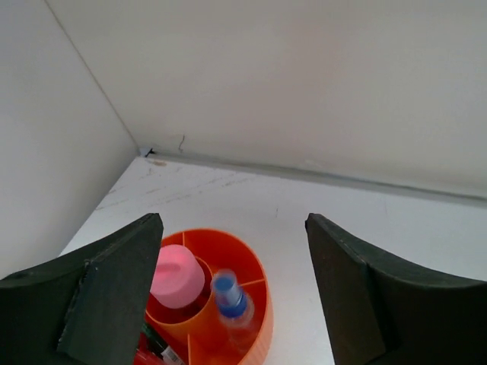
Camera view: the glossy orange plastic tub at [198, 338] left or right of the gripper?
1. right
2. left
2
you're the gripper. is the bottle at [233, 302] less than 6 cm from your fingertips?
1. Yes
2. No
2
